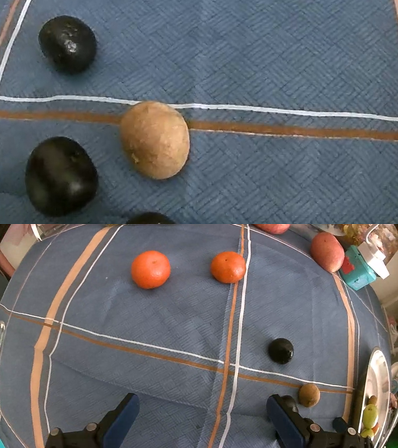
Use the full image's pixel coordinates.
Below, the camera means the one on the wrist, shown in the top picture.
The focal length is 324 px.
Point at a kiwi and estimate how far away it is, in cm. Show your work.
Pixel: (154, 139)
Opposite edges: (154, 101), (154, 179)
Apparent size = 179 − 101 = 78 px
Actual size ≈ 2.6 cm
Distance from the camera = focal length × actual size ÷ apparent size = 324 × 2.6 ÷ 78 = 10.8 cm
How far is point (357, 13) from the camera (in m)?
0.130
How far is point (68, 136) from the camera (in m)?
0.118
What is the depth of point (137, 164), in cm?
10.3
